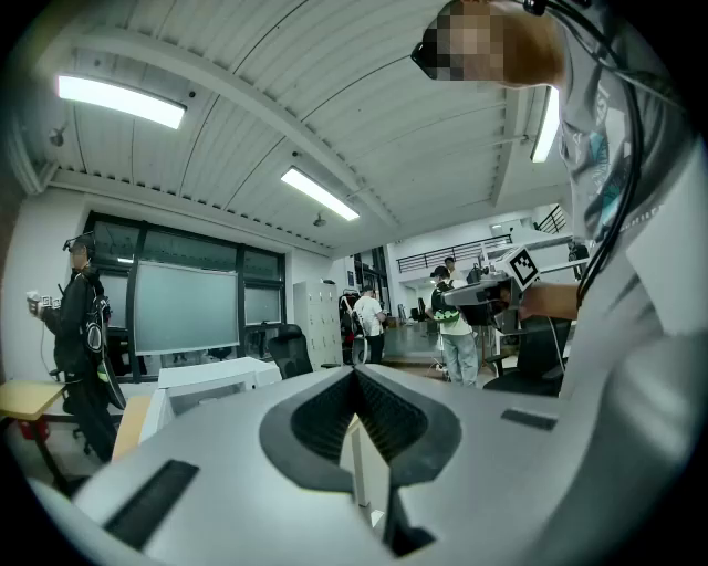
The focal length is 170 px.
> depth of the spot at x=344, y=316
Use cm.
416.5 cm
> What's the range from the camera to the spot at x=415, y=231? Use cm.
328.9 cm
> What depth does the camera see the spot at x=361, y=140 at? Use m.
1.452 m
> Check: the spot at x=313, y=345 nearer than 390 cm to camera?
yep
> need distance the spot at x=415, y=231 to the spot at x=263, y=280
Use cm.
324.6 cm
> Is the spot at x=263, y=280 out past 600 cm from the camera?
nope
